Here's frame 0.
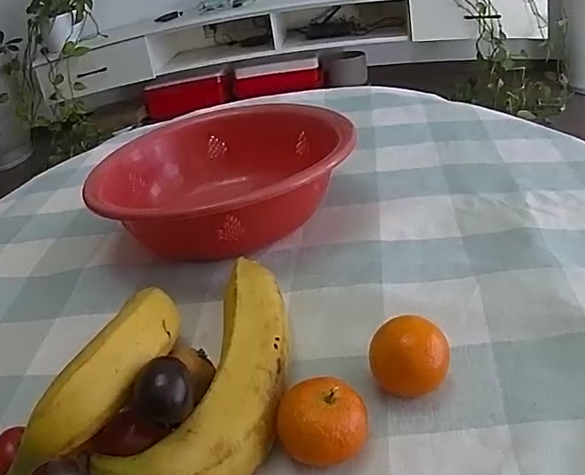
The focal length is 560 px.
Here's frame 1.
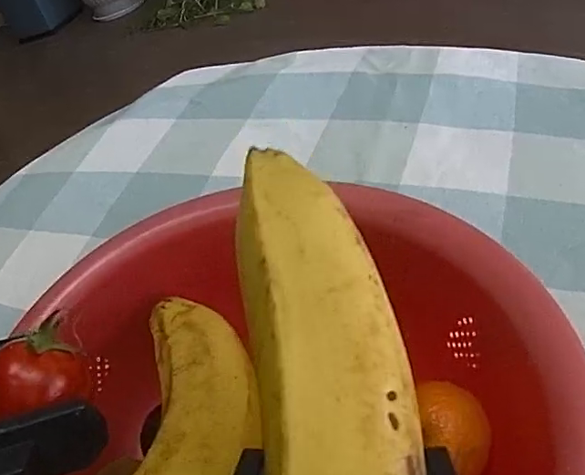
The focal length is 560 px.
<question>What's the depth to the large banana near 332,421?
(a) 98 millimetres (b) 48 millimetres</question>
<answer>(a) 98 millimetres</answer>
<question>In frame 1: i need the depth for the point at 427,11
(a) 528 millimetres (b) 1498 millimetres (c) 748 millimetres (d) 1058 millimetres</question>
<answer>(b) 1498 millimetres</answer>
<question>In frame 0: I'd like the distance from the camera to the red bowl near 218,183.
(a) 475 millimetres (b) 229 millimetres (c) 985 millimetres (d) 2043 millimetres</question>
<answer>(a) 475 millimetres</answer>
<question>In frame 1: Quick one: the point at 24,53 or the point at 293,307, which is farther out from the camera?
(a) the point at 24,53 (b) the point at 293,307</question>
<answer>(a) the point at 24,53</answer>
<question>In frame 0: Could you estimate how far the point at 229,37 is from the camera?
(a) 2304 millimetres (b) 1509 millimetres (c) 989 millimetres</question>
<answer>(a) 2304 millimetres</answer>
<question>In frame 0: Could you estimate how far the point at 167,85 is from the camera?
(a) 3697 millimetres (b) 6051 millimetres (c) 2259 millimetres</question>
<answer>(c) 2259 millimetres</answer>
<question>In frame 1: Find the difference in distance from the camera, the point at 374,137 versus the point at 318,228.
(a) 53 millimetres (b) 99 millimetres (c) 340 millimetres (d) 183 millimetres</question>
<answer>(d) 183 millimetres</answer>
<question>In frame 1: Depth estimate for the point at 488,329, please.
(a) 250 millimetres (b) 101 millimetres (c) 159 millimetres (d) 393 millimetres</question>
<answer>(c) 159 millimetres</answer>
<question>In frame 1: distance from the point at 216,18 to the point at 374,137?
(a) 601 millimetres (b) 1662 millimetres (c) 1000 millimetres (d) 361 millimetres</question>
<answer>(b) 1662 millimetres</answer>
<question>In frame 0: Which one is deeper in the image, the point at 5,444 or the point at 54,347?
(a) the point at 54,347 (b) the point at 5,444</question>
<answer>(a) the point at 54,347</answer>
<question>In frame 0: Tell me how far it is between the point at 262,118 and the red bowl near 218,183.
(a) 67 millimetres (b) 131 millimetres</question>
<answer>(a) 67 millimetres</answer>
